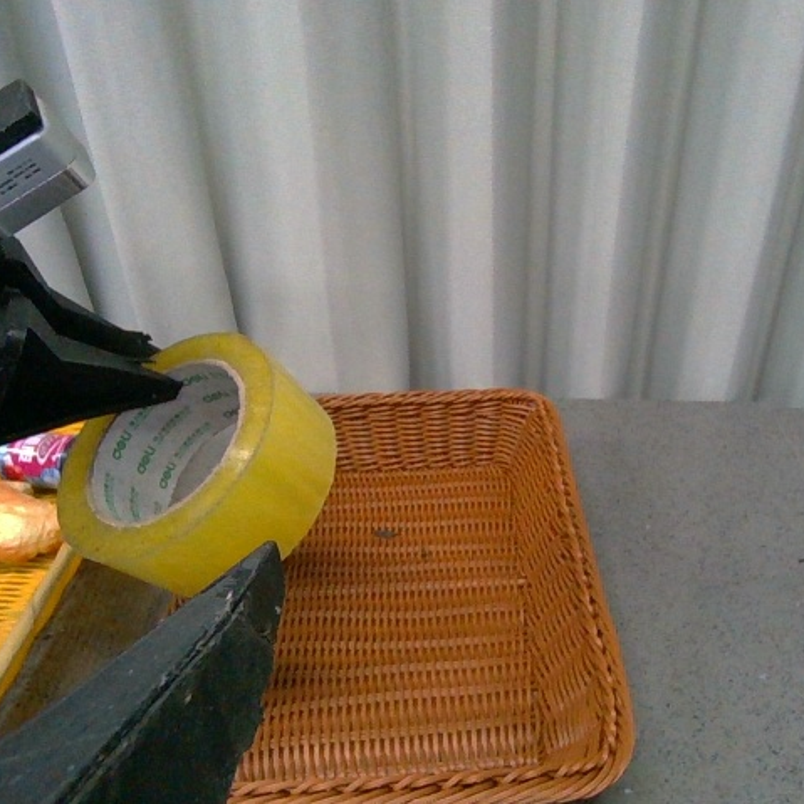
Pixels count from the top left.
> what in-plane offset gets the end effector aligned with the basket @ (450, 670) in the wrist cam view
Measure in millimeters. Format: JSON Positive means right and down.
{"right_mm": -33, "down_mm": 270}
> Suppose you drive the end effector forward by 310 millimetres. Would you still come up short of the basket @ (450, 670)? Format: JSON
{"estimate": false}
